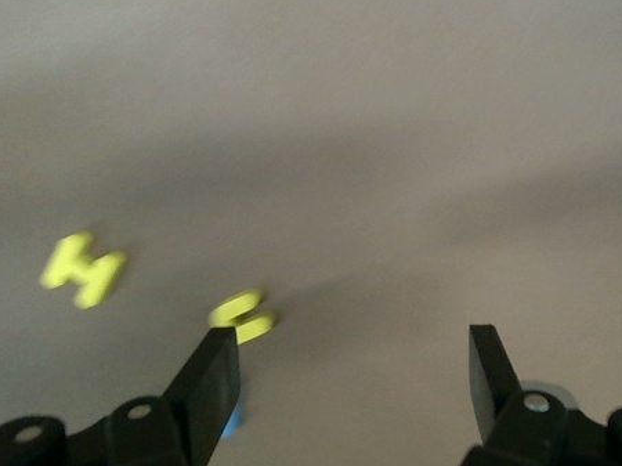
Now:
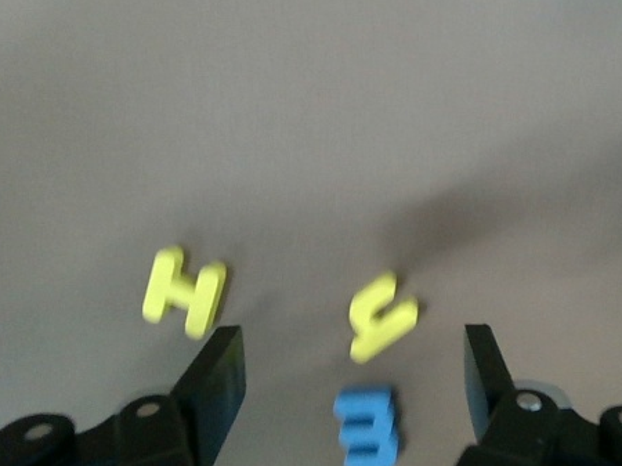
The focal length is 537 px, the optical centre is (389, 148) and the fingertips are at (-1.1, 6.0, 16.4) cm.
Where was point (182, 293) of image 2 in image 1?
[82, 270]
